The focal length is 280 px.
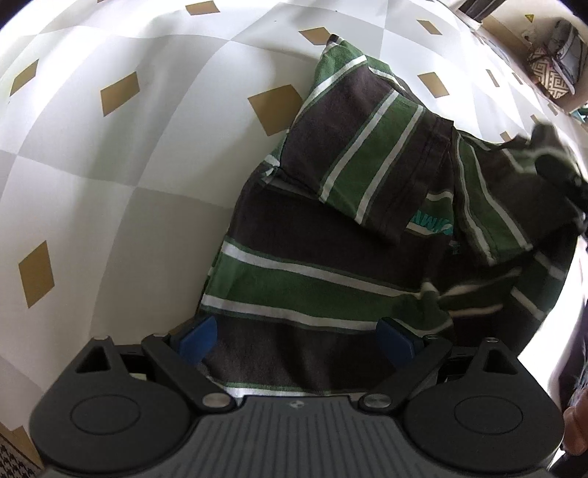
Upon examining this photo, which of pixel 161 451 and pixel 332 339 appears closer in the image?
pixel 161 451

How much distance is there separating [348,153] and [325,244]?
2.77 inches

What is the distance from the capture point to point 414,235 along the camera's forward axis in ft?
0.650

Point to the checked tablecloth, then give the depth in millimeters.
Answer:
(110, 191), 172 millimeters

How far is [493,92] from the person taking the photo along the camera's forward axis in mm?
347

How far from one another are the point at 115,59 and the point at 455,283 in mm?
408

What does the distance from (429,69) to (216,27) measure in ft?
0.974

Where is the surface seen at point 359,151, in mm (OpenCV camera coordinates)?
(47, -78, 191)

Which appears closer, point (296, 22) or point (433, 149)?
point (433, 149)

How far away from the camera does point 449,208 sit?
0.202 m

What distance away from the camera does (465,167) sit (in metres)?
0.214

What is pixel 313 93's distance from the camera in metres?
0.183

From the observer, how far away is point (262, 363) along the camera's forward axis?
15.8 cm

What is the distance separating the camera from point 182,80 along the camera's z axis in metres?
0.193

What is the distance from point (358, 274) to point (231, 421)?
14.5 cm

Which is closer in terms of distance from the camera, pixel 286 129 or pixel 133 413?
pixel 133 413

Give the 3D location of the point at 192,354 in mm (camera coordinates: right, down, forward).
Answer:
(-44, 42, 105)

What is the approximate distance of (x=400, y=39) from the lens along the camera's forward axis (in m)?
0.299
